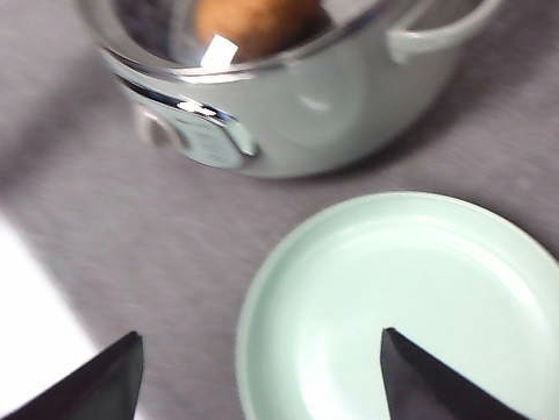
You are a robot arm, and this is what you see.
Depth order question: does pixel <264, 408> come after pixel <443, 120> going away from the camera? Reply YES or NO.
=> NO
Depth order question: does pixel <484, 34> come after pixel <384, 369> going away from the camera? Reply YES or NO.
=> YES
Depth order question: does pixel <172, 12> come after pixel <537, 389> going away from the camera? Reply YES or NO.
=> YES
